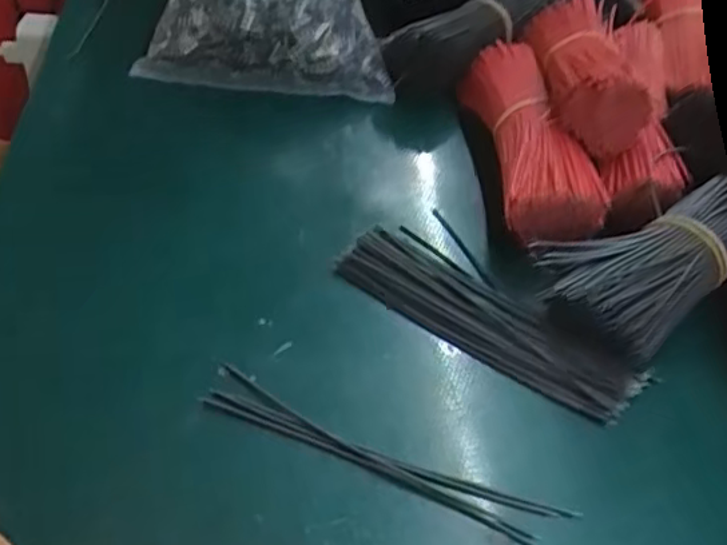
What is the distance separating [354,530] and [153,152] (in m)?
0.225

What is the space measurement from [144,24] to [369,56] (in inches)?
4.42

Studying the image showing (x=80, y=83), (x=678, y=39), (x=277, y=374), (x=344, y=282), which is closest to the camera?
(x=277, y=374)

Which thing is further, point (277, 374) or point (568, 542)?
point (277, 374)

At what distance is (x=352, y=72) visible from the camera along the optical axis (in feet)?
1.212

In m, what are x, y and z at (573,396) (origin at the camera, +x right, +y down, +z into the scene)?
(0.075, 0.044, 0.264)

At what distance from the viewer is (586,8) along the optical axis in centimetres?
38.9

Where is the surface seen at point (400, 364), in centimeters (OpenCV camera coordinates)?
(1.3, 3.3, 26.7)

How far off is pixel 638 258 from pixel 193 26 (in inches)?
9.07

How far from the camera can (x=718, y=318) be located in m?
0.296

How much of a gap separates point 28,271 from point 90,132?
73 mm

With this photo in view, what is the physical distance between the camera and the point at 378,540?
0.221 meters

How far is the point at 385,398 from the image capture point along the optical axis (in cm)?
25.6

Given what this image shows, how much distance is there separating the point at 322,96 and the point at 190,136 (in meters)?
0.069

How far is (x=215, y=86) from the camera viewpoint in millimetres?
370

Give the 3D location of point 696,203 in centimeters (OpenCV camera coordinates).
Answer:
(13.2, -2.7, 29.5)

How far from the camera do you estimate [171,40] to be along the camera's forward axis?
0.362m

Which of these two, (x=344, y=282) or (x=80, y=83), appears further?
(x=80, y=83)

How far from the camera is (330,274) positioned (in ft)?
0.967

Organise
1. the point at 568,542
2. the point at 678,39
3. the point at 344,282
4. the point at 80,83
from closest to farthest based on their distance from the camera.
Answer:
the point at 568,542, the point at 344,282, the point at 80,83, the point at 678,39

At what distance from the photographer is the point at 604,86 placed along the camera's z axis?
0.306m

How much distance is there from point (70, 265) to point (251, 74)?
129 mm
